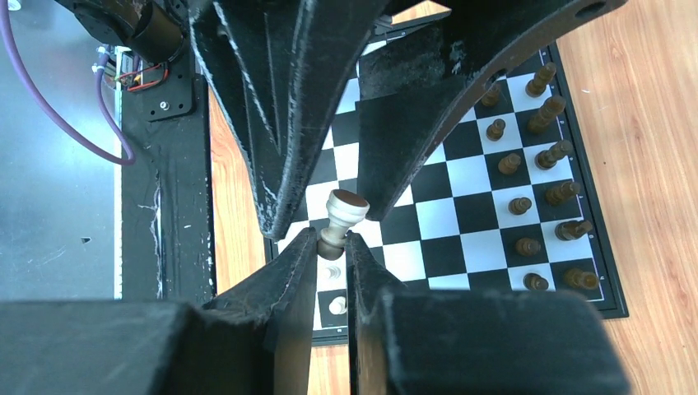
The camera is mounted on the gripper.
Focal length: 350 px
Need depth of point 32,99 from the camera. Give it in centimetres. Around 49.5 cm.
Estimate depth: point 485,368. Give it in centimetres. Around 3.0 cm.
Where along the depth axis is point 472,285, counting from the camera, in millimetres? Around 320 mm.
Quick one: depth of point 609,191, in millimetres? Around 326 mm.
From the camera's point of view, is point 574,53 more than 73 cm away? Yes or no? No.
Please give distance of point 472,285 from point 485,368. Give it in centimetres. Around 31.5 cm.
